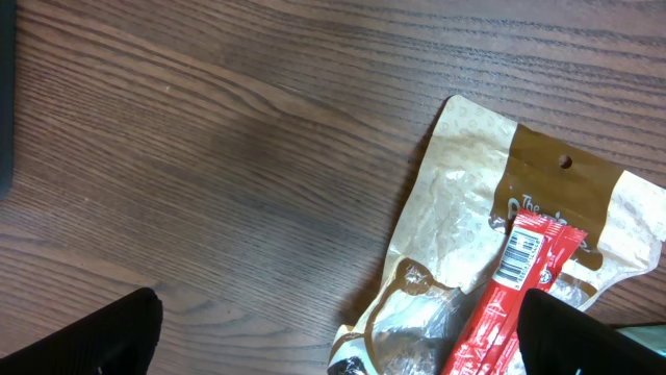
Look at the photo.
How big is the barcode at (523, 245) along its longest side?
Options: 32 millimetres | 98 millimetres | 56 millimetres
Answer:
32 millimetres
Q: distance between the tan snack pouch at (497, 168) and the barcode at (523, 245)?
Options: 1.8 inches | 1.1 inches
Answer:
1.8 inches
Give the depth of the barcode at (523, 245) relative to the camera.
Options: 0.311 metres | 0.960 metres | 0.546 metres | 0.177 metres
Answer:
0.177 metres
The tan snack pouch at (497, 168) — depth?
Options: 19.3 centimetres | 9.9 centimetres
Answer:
19.3 centimetres
